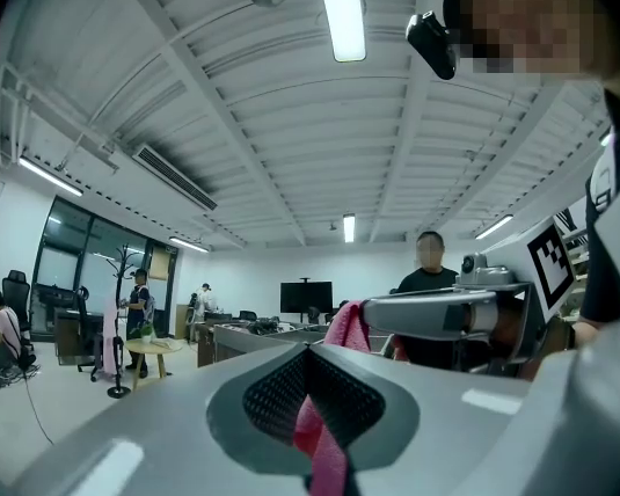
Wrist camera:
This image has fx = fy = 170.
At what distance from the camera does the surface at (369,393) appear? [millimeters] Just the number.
57
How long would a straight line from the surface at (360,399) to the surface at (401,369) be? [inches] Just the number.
0.9
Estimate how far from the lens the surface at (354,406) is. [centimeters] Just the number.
6.2
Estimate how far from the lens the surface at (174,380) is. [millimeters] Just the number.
52
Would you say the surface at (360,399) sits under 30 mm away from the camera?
no
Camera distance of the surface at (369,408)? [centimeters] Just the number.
5.5
